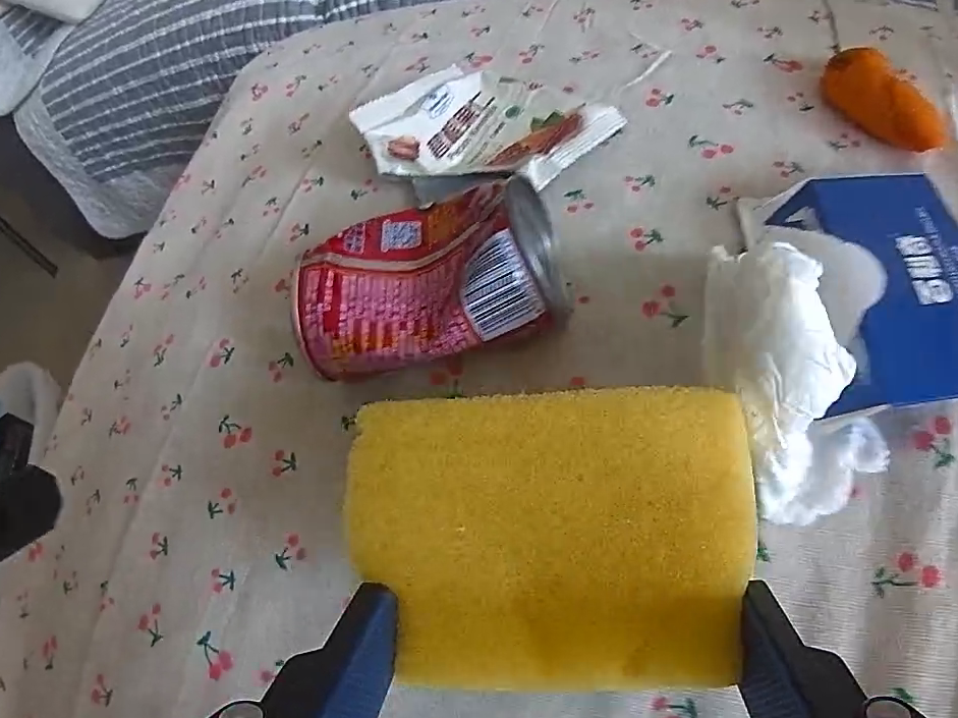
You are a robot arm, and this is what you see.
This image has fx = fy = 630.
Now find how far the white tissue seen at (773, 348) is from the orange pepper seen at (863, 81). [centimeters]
Around 15.6 cm.
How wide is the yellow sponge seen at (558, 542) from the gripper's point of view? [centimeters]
Maybe 7.7 cm.
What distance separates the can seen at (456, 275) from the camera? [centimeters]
Around 18.3 cm.
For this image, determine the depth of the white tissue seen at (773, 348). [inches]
I'd say 5.6 in.
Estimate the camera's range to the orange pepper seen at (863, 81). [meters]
About 0.206 m from the camera.
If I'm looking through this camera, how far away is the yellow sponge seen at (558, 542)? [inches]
4.4 in, roughly.
